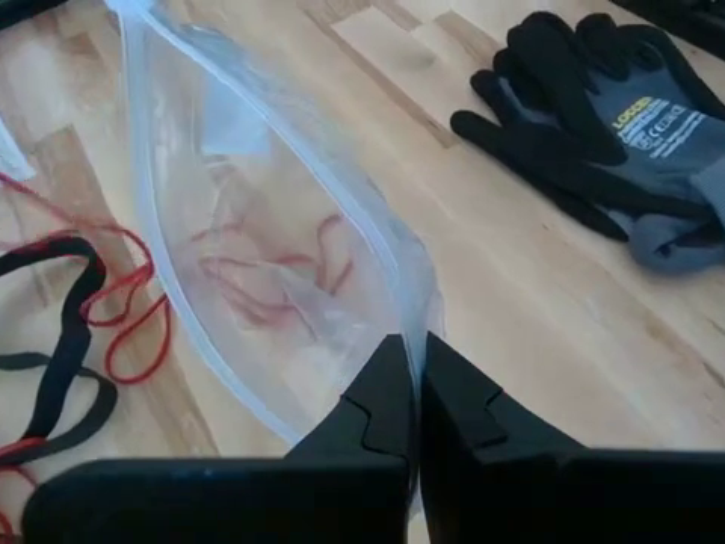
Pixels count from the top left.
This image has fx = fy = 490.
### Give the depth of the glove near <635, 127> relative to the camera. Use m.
Somewhere near 0.296 m.

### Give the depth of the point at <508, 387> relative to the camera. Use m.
Somewhere near 0.239 m.

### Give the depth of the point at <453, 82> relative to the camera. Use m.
Somewhere near 0.357 m.

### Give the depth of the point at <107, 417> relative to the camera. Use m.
Somewhere near 0.255 m.

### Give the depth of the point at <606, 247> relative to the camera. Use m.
Somewhere near 0.272 m.

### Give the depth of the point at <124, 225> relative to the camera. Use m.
Somewhere near 0.325 m.

